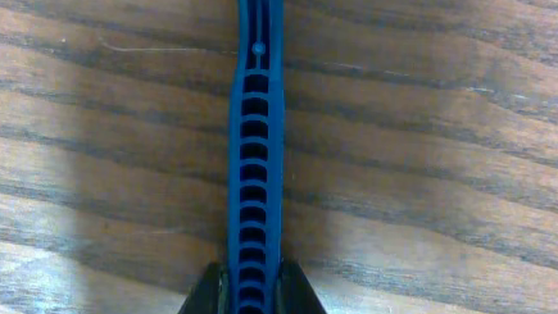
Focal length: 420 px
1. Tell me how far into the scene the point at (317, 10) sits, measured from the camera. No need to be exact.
Roughly 9 centimetres from the viewpoint.
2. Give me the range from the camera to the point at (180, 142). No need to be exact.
I'd say 9 centimetres.
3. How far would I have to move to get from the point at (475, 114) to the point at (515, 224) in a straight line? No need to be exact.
Just about 3 centimetres.
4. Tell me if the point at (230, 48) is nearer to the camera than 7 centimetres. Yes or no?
no
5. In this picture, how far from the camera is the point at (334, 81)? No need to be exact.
Somewhere near 9 centimetres.
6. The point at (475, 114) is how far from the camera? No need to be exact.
About 10 centimetres.
